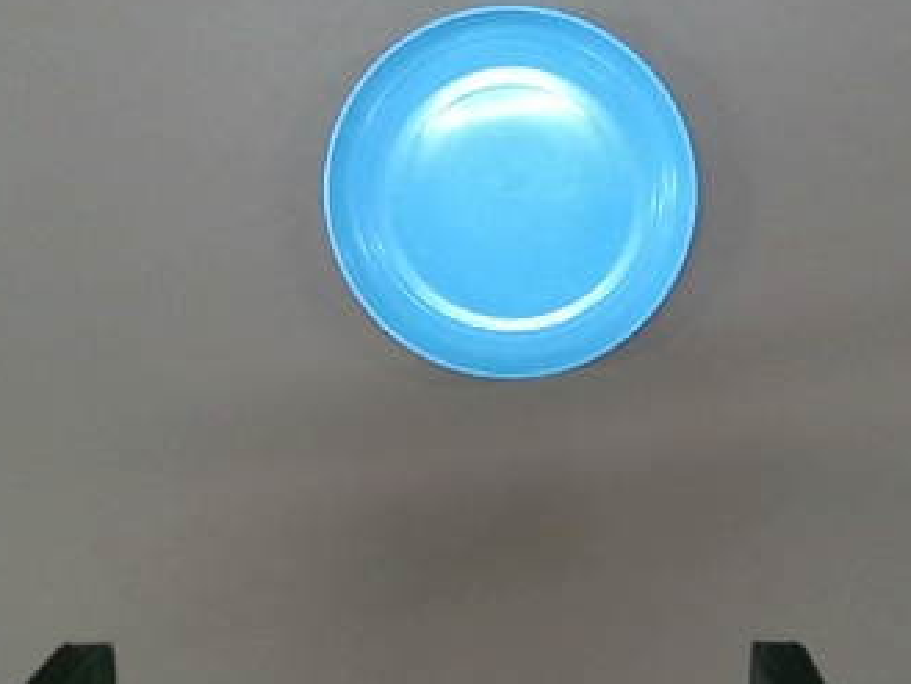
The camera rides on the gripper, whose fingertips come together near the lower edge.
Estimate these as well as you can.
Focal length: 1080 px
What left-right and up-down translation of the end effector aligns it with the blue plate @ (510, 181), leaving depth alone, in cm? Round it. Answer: right 1 cm, up 7 cm
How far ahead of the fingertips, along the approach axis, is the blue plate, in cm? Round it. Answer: 43 cm
